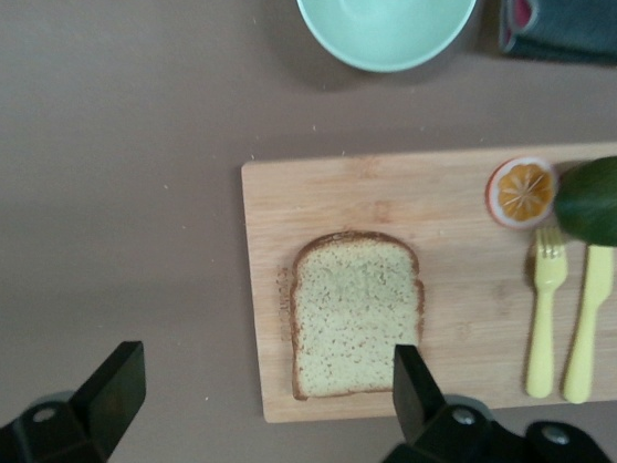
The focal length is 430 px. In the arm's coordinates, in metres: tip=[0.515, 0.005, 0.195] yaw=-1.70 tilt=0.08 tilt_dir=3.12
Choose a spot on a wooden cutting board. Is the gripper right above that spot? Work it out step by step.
Wooden cutting board: at (420, 197)
Going straight down, the gripper lands at: (283, 228)
Gap right in the picture ≈ 0.110 m
Gap up in the picture ≈ 0.023 m
Picture right, in the arm's axes = (cos(yaw), sin(yaw)) = (cos(-1.70), sin(-1.70)) = (-0.129, -0.992)
Picture up, in the arm's axes = (-sin(yaw), cos(yaw)) = (0.992, -0.129)
Move = gap right * picture right + gap up * picture up = 0.110 * (-0.129, -0.992) + 0.023 * (0.992, -0.129) = (0.009, -0.112) m
Goal = tip + move = (0.515, 0.005) + (0.009, -0.112) = (0.524, -0.107) m
Distance to move = sqrt(0.009^2 + (-0.112)^2) = 0.112 m
Lined up (within 0.02 m)? 0.112 >= 0.02, so no
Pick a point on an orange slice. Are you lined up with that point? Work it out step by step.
Orange slice: at (521, 192)
Going straight down, the gripper lands at: (283, 228)
Gap right in the picture ≈ 0.190 m
Gap up in the picture ≈ 0.028 m
Picture right, in the arm's axes = (cos(yaw), sin(yaw)) = (cos(-1.70), sin(-1.70)) = (-0.129, -0.992)
Picture up, in the arm's axes = (-sin(yaw), cos(yaw)) = (0.992, -0.129)
Move = gap right * picture right + gap up * picture up = 0.190 * (-0.129, -0.992) + 0.028 * (0.992, -0.129) = (0.003, -0.192) m
Goal = tip + move = (0.515, 0.005) + (0.003, -0.192) = (0.518, -0.187) m
Distance to move = sqrt(0.003^2 + (-0.192)^2) = 0.192 m
Lined up (within 0.02 m)? 0.192 >= 0.02, so no
